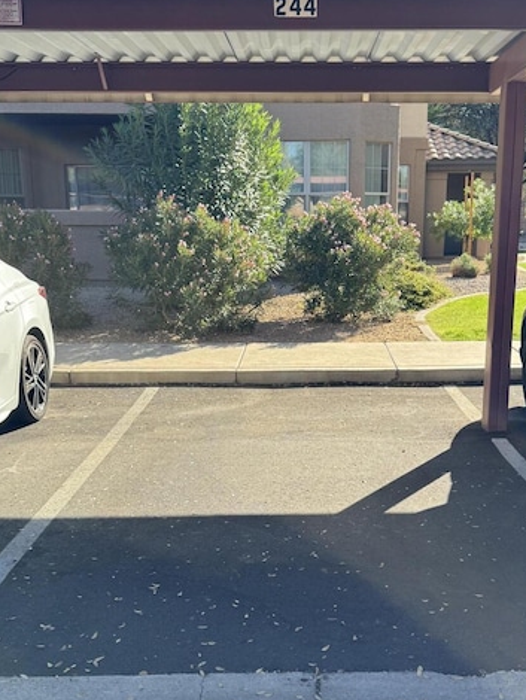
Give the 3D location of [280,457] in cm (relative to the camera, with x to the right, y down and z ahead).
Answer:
(14, 85, 695)

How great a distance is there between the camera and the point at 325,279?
12.6 metres

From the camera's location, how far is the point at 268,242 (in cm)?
1357

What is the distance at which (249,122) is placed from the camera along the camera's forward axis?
14.8 metres

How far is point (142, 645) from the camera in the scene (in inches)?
160

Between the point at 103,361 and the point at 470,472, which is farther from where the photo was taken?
the point at 103,361

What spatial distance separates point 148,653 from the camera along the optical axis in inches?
157

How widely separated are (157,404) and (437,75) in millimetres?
4103

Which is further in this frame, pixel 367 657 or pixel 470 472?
pixel 470 472

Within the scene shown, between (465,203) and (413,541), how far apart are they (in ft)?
59.9

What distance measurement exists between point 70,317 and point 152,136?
370 centimetres

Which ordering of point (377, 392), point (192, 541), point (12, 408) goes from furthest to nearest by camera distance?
point (377, 392) > point (12, 408) > point (192, 541)

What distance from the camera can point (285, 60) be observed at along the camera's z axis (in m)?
8.64

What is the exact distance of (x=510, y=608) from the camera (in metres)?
4.34

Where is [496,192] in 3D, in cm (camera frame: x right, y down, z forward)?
(204, -136, 789)

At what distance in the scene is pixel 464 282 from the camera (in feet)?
58.0

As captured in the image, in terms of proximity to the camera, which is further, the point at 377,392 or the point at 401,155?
the point at 401,155

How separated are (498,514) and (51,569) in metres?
2.80

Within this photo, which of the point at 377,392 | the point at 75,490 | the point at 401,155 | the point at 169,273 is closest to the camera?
the point at 75,490

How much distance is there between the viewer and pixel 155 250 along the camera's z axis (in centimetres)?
1185

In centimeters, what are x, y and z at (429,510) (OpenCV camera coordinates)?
(109, 105, 573)

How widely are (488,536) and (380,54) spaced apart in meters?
4.87

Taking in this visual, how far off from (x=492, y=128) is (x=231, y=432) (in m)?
35.6
